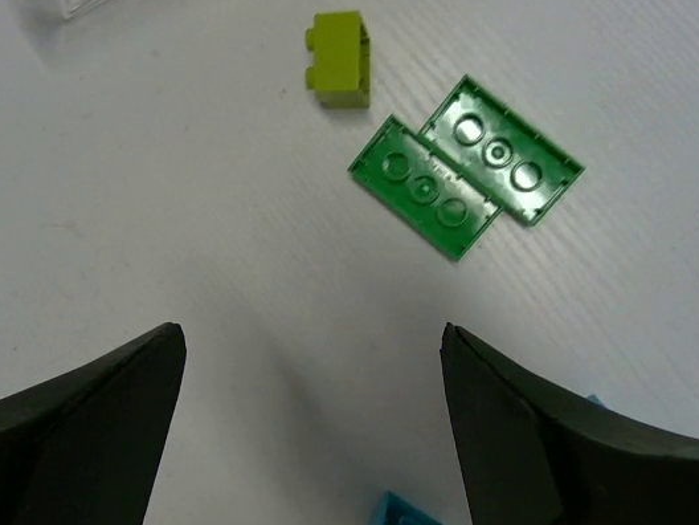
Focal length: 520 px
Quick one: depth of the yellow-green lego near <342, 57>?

roughly 8.4 inches

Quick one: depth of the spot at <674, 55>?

roughly 8.6 inches

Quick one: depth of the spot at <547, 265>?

roughly 9.2 inches

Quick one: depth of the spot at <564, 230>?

roughly 9.1 inches

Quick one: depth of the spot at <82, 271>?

roughly 10.8 inches

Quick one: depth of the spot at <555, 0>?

roughly 8.9 inches

